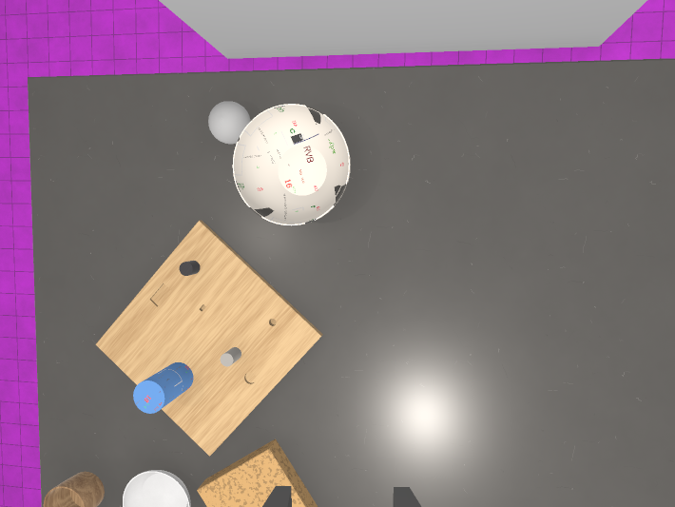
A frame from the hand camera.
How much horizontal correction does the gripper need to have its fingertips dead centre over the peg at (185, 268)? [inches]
8.8in
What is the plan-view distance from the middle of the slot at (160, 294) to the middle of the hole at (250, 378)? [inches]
5.4in
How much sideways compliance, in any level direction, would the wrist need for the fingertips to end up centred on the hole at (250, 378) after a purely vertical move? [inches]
7.6in
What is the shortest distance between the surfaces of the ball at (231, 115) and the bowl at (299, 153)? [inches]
0.6in
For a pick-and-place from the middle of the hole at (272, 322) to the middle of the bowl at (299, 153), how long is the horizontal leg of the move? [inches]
6.5in
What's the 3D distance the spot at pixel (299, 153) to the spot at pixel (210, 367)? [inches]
10.0in
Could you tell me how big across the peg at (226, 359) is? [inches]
0.6in
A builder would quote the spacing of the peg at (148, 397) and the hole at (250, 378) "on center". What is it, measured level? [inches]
3.3in
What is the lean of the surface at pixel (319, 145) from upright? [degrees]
51 deg
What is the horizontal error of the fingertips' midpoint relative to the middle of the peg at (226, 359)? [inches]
7.6in
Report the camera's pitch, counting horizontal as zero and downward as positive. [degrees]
80 deg
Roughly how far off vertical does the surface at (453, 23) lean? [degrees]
0 deg
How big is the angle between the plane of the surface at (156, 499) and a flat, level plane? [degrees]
0 deg
